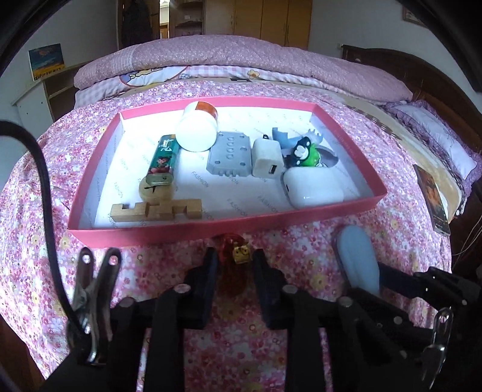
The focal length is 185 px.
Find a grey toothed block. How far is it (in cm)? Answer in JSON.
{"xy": [231, 154], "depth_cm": 17.4}
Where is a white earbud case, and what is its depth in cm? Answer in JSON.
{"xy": [314, 187], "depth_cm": 14.4}
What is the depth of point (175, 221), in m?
0.136
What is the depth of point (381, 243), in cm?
14.2
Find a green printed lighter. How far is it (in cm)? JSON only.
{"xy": [163, 159], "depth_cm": 14.3}
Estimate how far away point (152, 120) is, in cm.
20.5
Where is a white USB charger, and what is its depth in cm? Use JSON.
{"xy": [267, 158], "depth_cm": 15.1}
